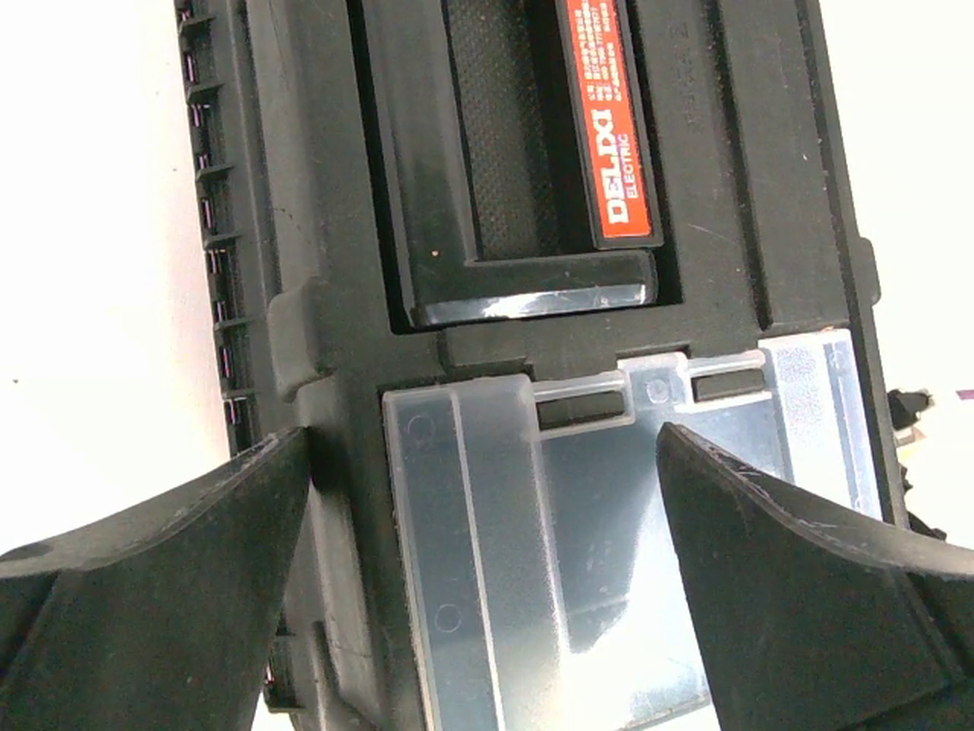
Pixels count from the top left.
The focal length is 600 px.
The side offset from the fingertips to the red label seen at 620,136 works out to 44 millimeters right.
